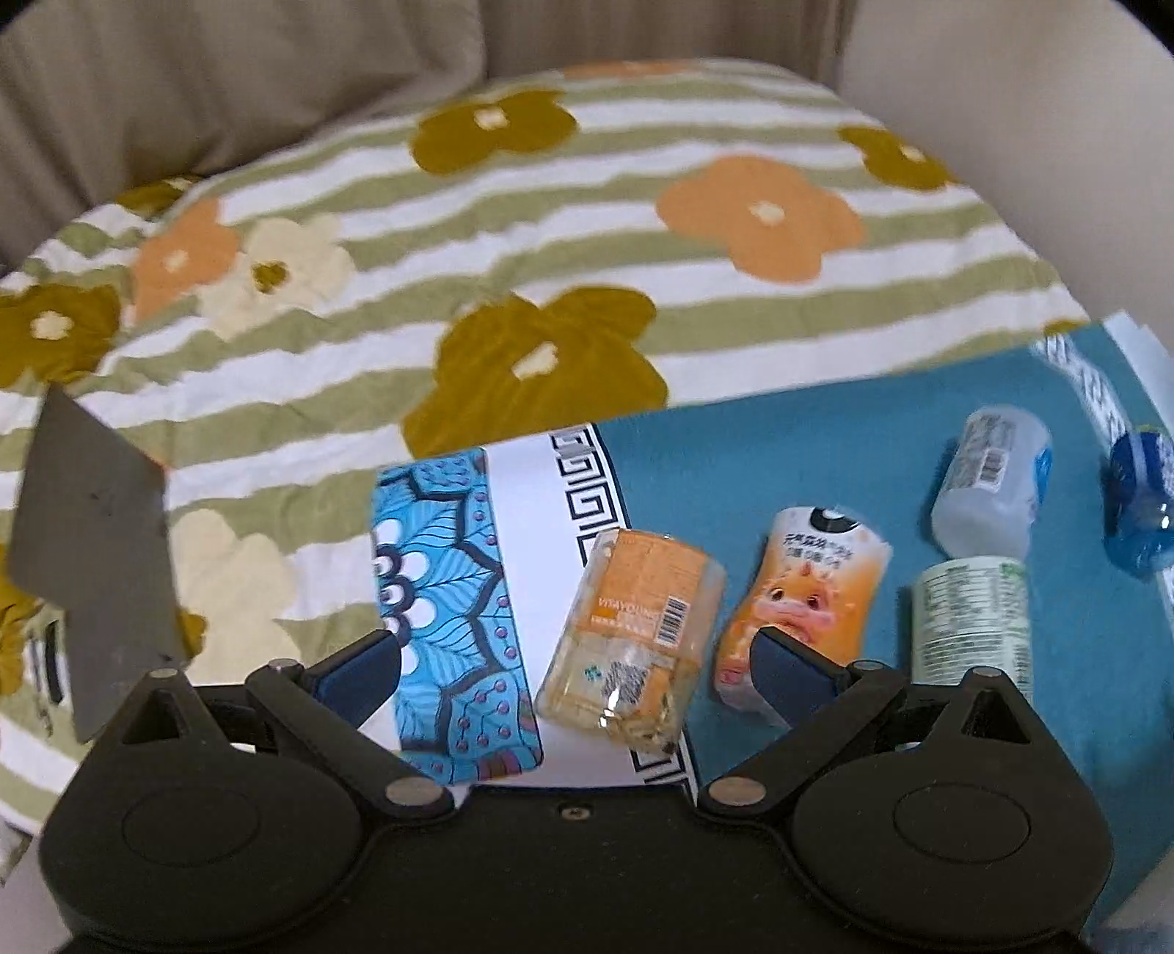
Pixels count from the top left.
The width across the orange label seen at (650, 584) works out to 4 cm.
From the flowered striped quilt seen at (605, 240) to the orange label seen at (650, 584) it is 54 cm.
